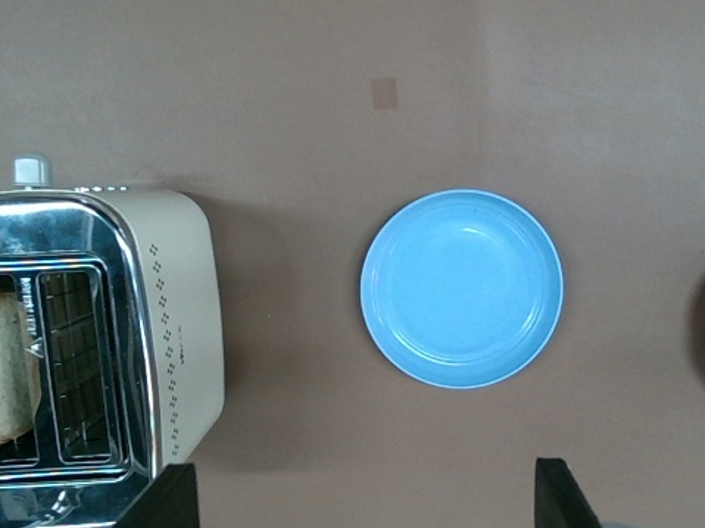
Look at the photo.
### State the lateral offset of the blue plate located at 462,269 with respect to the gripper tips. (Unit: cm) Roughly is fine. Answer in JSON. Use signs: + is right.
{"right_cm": 7}

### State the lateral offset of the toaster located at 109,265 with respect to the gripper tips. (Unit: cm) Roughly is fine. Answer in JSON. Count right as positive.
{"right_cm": -19}

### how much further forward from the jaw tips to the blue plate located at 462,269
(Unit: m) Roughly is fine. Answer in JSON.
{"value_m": 0.41}

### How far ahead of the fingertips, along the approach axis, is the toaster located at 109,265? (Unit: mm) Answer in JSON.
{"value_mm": 229}

